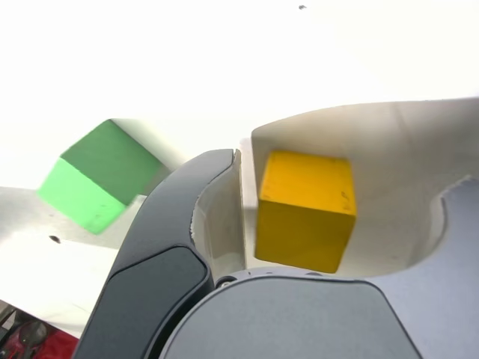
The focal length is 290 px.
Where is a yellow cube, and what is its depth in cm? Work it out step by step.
Pixel: (307, 209)
Edge pixels: (259, 205), (355, 218)
Apparent size = √((355 - 259)² + (218 - 205)²) = 97 px
True size ≈ 3.7 cm
Distance = focal length · true size / apparent size = 290 · 3.7 / 97 = 11.1 cm
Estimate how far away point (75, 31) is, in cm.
13.5
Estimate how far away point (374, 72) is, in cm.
11.6
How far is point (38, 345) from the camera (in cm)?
131.4
